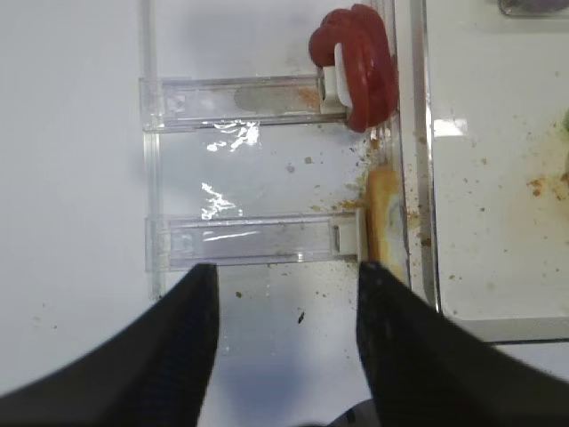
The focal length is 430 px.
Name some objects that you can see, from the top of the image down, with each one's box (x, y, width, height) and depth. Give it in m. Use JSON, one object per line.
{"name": "white tray", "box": [425, 0, 144, 342], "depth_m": 0.320}
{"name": "red bell pepper", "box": [309, 4, 89, 128], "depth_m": 0.268}

